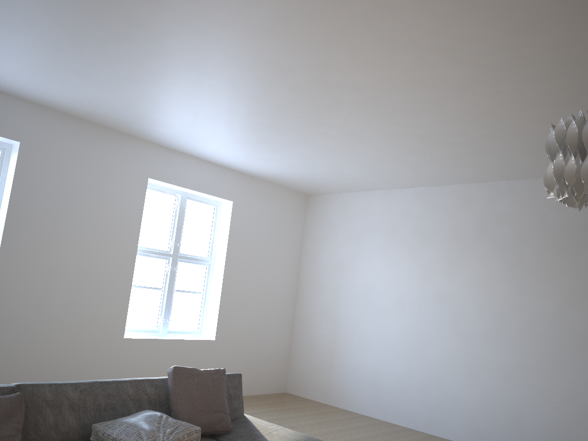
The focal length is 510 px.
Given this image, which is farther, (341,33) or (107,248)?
(107,248)

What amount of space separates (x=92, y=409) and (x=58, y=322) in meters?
2.43

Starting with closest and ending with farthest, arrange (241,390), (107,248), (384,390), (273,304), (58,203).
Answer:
(241,390) → (58,203) → (107,248) → (384,390) → (273,304)

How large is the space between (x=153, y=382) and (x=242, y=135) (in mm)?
2665

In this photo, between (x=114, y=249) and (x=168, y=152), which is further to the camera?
(x=168, y=152)

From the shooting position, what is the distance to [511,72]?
3.08 metres

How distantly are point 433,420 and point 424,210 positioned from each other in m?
2.37

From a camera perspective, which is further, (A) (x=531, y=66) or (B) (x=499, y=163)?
(B) (x=499, y=163)

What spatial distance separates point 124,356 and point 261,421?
2527mm

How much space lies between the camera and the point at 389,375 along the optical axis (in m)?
6.01

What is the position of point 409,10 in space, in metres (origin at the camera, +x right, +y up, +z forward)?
(0.58, 1.10, 2.57)

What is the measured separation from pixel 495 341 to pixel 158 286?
3.73 meters

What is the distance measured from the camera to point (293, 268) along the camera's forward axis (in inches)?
282

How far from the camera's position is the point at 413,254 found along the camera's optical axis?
19.9 feet

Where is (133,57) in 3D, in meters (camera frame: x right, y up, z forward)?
(-1.09, 1.17, 3.46)

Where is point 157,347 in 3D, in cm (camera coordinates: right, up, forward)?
(-149, -130, 557)

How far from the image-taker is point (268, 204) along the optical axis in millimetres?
6824

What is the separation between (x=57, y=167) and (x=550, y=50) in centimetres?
418

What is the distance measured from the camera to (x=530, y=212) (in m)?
5.24

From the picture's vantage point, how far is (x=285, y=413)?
574 cm

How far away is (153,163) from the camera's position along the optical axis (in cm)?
555

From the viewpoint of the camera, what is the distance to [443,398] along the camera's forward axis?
5.51 m

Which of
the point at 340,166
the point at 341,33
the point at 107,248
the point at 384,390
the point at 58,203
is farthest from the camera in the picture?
the point at 384,390
